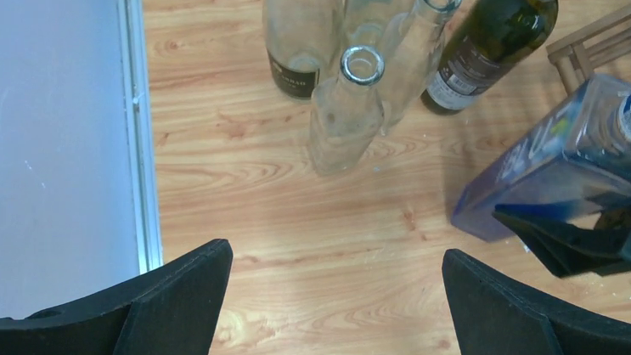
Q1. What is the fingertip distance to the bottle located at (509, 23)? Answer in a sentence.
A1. The gap between the jaw tips and the bottle located at (509, 23) is about 287 millimeters.

